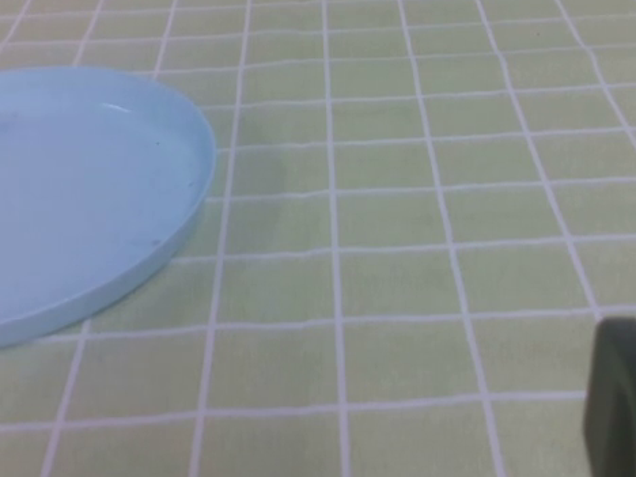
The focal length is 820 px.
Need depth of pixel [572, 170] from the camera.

0.408 m

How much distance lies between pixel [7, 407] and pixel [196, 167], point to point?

0.147 m

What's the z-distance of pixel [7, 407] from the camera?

0.315 m

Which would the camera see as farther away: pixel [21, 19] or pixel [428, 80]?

pixel [21, 19]

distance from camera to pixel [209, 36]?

0.534 m

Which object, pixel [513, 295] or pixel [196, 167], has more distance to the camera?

pixel [196, 167]

